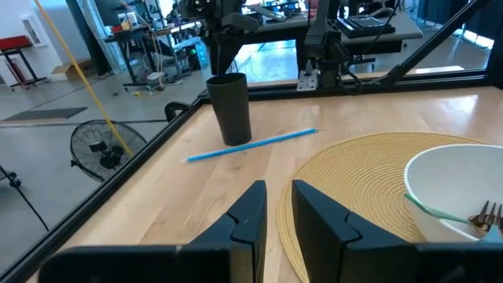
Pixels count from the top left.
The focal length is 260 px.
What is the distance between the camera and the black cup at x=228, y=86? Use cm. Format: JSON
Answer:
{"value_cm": 45.2}
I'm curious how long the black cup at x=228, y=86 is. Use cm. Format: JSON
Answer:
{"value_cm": 14.1}
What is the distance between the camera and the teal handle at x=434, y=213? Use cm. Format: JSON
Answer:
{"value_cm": 20.9}
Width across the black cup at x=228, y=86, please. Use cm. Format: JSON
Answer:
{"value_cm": 6.5}
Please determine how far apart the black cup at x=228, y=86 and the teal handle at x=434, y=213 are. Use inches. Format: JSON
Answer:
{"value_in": 13.8}
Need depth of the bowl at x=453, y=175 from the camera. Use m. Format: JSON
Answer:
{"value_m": 0.289}
